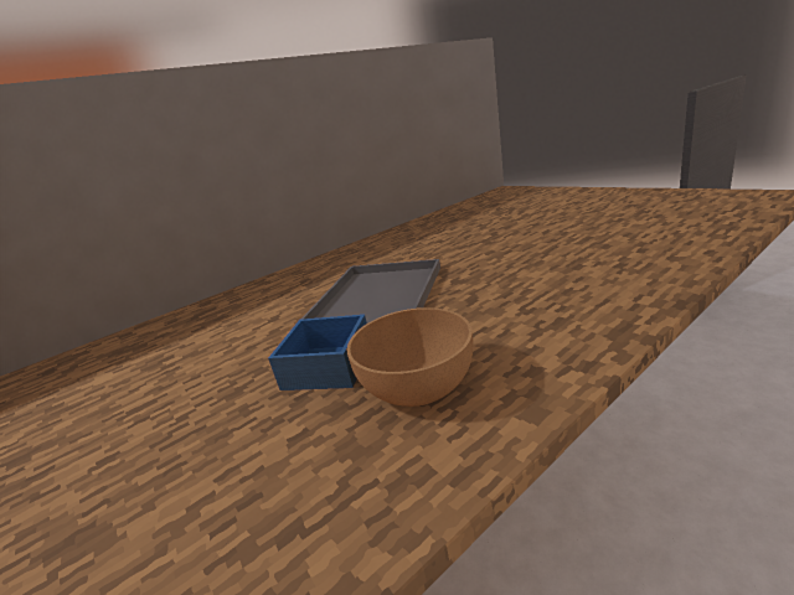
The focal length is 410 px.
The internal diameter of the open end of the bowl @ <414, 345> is 16.5 centimetres.
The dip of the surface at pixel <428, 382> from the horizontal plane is 83°.
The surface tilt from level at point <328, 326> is 90°.
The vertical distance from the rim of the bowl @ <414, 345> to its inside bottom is 7.6 centimetres.
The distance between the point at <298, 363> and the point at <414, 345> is 18.2 centimetres.
